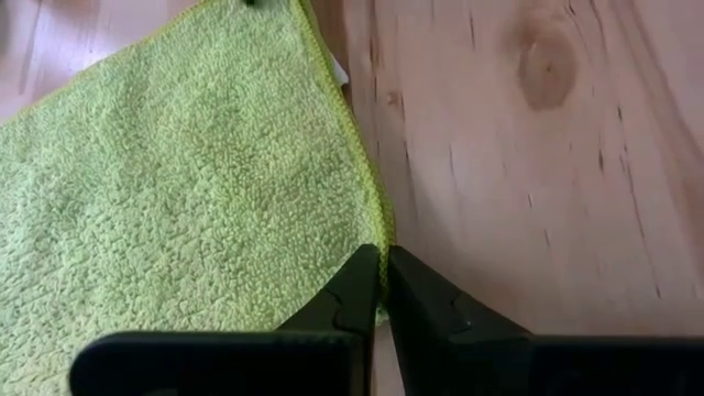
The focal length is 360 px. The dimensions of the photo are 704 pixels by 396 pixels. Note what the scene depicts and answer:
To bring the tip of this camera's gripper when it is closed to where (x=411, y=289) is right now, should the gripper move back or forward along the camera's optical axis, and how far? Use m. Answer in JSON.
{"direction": "back", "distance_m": 0.034}

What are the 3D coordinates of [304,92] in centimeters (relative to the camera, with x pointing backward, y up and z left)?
(-13.2, 4.0, 1.9)

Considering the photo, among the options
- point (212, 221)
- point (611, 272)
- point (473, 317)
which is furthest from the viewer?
point (212, 221)

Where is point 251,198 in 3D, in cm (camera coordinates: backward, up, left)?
(-12.7, 0.1, 3.7)

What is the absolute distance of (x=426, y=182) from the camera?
0.114m

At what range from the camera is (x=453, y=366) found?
0.056m

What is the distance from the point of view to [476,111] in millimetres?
115

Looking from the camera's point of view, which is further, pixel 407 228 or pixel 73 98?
pixel 73 98

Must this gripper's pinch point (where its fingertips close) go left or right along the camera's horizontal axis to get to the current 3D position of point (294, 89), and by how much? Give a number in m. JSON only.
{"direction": "left", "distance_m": 0.033}

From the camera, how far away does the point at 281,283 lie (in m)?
0.116

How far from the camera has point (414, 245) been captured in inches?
4.32

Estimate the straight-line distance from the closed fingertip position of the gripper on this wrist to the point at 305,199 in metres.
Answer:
0.035

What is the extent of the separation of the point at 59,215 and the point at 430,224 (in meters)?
0.153

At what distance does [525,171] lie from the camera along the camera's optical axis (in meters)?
0.107

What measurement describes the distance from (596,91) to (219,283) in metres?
0.135

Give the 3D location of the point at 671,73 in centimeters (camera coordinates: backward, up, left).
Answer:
(-10.3, 3.7, -9.2)

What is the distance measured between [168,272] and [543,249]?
12.5 centimetres

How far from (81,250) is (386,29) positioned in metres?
0.148

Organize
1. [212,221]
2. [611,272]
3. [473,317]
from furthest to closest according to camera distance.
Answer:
[212,221], [611,272], [473,317]

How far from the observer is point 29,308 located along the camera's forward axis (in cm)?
14.0

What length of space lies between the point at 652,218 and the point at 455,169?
5.3 centimetres

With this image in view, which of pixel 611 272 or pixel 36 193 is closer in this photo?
pixel 611 272

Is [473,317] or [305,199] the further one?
[305,199]

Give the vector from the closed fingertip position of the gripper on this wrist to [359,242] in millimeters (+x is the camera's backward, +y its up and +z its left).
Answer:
(-3, 6, 9)

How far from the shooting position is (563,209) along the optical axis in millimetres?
101

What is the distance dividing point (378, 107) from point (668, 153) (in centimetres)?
8.5

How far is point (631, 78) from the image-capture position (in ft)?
0.345
